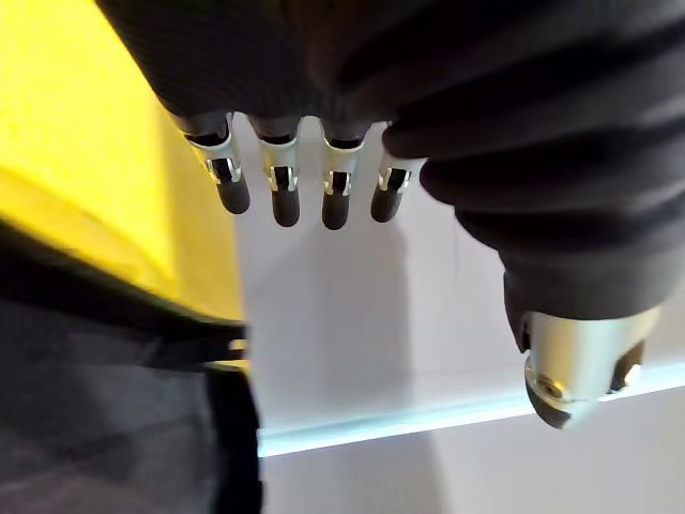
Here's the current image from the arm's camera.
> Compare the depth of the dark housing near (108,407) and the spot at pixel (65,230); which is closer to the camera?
The dark housing near (108,407)
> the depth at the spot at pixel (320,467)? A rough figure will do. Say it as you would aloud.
Twenty-four inches
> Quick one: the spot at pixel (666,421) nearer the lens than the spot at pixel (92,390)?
No
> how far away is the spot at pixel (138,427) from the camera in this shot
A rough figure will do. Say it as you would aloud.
Four inches
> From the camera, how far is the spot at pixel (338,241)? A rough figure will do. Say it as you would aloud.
Twenty-six inches
